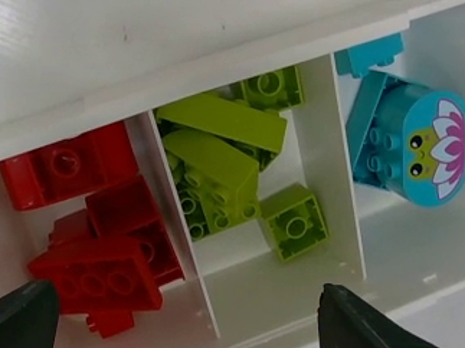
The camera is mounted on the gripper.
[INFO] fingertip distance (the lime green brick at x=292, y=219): 18.3 cm.
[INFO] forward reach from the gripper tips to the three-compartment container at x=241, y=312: 7.9 cm.
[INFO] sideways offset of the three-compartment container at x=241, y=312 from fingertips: Right 2.7 cm.
